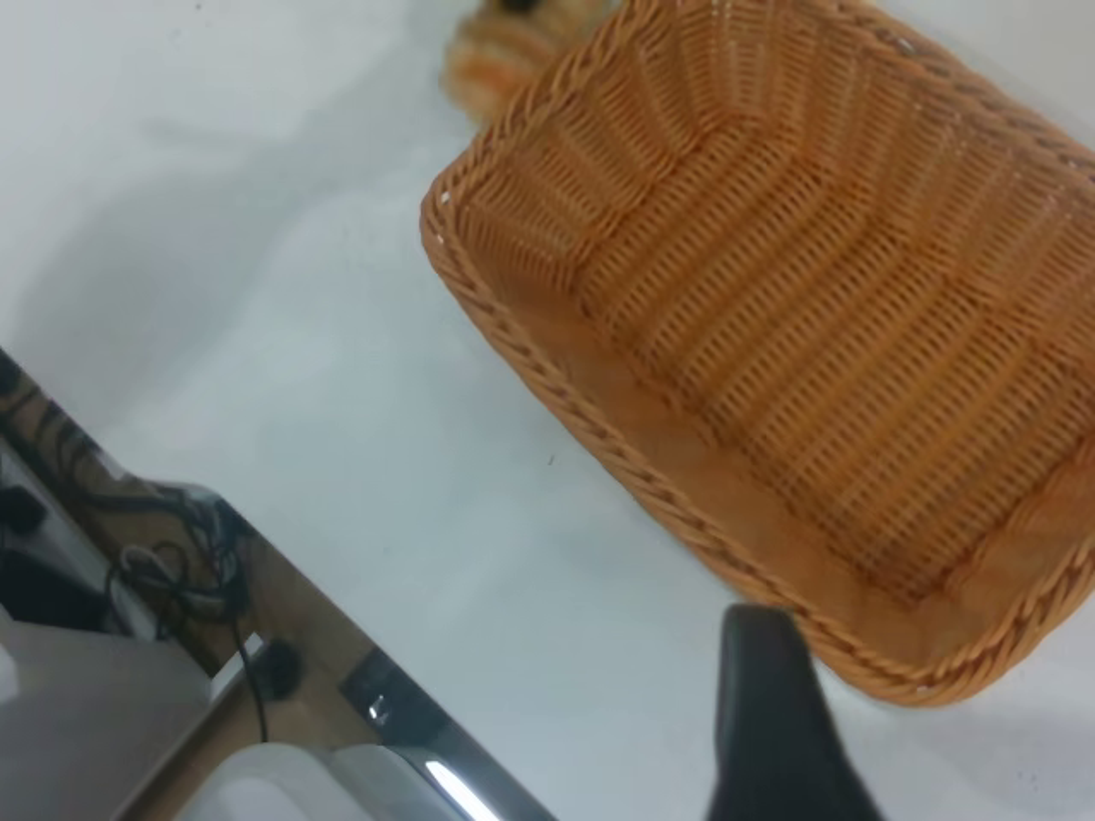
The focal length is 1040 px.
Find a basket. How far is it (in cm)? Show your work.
Position in the image: (565, 368)
Endpoints: (646, 510), (1022, 106)
Span in the image = √((1022 − 646)² + (510 − 106)²) = 552 px
Physical span ≈ 21.1 cm
Depth = focal length × physical span / span in the image = 1040 × 21.1 / 552 = 39.8 cm
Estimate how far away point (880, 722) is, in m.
0.43
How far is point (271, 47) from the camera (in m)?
0.61
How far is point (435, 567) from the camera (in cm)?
50.0
